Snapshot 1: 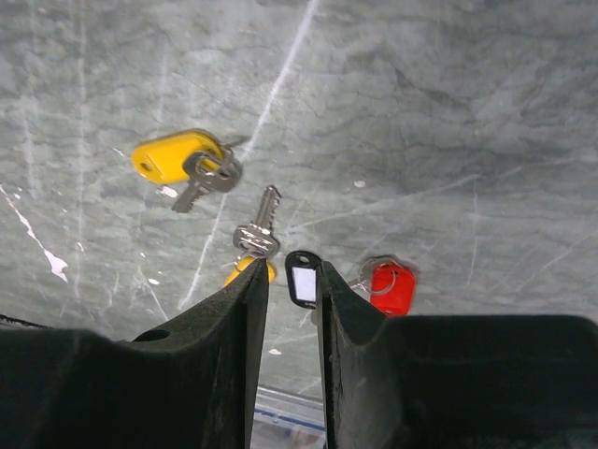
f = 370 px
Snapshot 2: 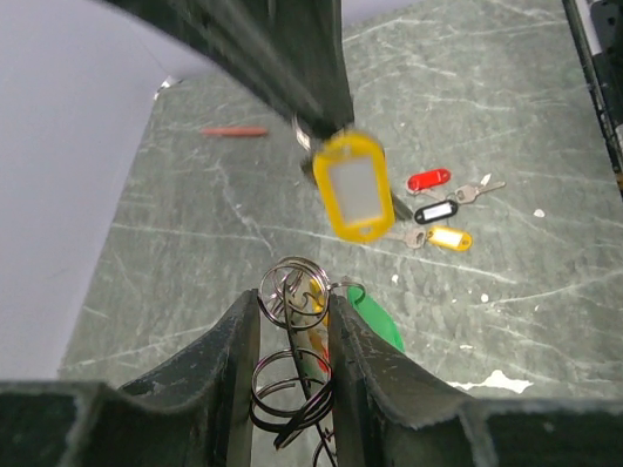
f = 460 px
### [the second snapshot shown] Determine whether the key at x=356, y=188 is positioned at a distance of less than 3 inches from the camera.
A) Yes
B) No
B

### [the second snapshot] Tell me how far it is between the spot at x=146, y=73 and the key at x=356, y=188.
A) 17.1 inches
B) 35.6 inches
B

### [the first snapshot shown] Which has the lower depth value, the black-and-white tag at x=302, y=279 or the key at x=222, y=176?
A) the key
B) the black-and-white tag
A

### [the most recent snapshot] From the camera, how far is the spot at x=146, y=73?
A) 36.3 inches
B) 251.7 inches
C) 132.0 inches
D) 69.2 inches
A

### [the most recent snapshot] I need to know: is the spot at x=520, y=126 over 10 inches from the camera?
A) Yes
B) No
A

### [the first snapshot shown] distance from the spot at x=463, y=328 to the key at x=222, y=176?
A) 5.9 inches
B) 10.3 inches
A

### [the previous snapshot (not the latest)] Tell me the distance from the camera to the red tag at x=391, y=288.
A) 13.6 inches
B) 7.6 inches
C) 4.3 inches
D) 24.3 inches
B

